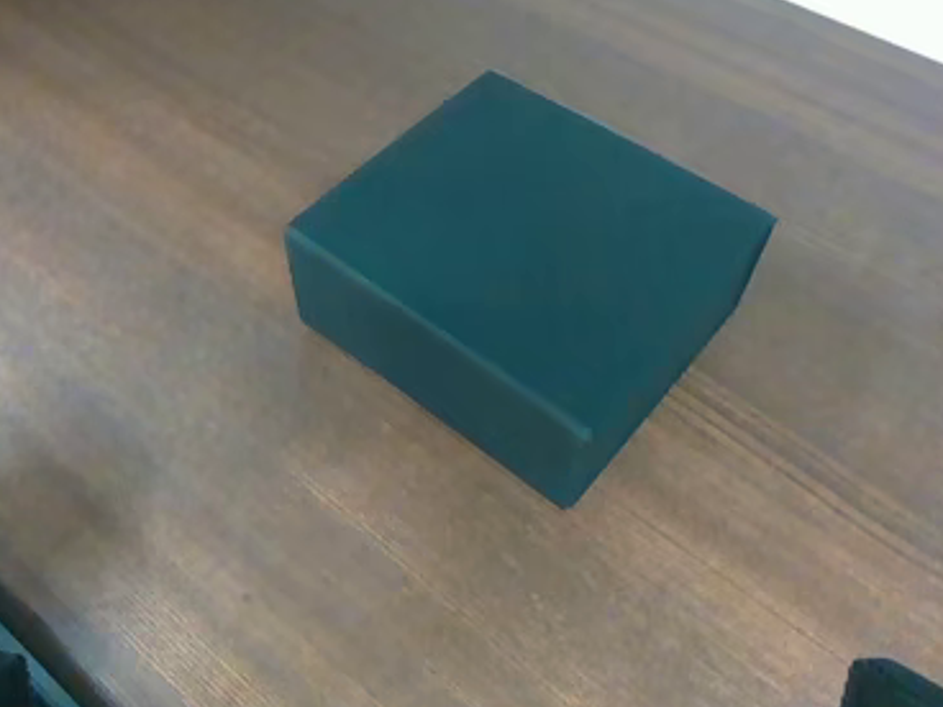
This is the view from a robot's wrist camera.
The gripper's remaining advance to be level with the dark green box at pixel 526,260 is 0.356 m.
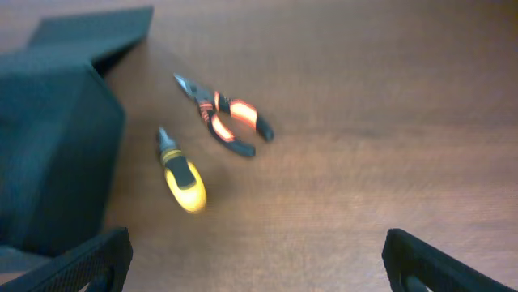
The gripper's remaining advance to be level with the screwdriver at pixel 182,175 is 0.144 m.
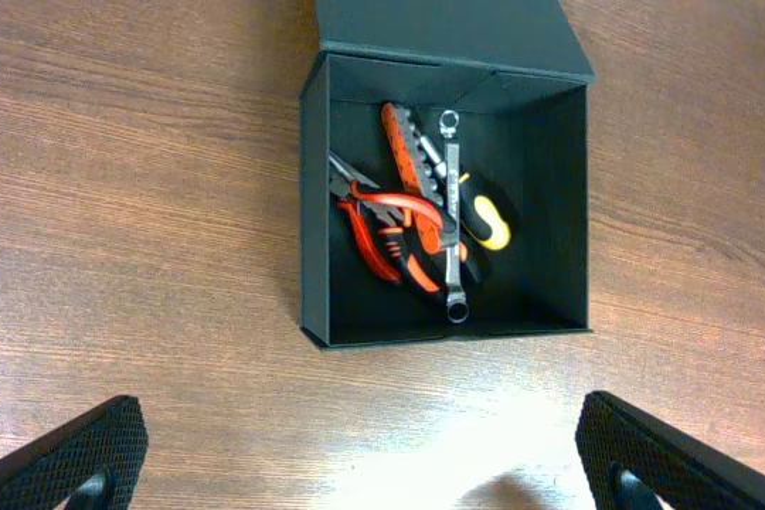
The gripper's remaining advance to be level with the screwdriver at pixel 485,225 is 0.267 m.
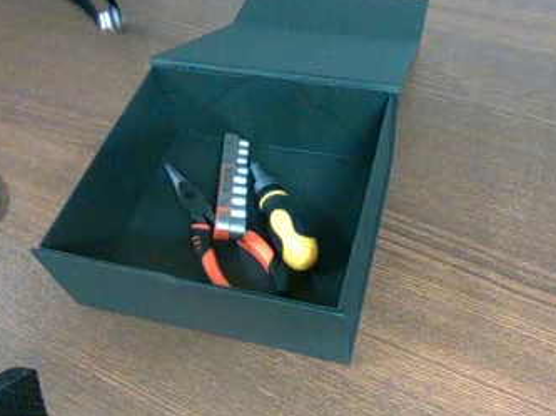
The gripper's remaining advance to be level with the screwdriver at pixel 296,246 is 0.265 m.
